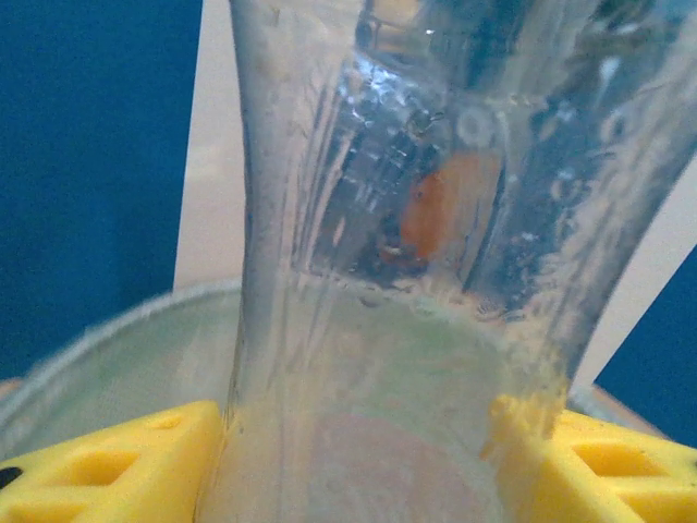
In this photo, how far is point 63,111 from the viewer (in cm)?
24.1

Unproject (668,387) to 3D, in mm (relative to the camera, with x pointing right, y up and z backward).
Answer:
(344, -136, -457)

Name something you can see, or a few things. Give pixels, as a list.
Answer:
- bottle (436, 218)

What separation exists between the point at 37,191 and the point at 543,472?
11.69 inches

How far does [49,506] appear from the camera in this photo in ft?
0.192

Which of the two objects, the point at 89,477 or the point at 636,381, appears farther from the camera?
the point at 636,381

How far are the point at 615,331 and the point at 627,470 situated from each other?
0.497 meters

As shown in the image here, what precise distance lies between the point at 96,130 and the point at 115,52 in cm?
4.7

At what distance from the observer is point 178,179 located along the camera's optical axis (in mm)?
307

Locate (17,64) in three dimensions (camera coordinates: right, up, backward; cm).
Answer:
(-17.1, 10.1, -21.9)

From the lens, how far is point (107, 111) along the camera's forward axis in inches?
10.05

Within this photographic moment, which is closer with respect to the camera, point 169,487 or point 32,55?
point 169,487

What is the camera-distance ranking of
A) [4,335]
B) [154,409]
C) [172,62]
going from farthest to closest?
[4,335]
[172,62]
[154,409]

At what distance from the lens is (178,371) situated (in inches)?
8.17

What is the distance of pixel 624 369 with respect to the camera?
0.485 metres

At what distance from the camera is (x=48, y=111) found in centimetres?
23.7

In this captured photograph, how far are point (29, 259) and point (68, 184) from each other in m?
0.056

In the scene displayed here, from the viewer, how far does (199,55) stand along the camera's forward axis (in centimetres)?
27.2
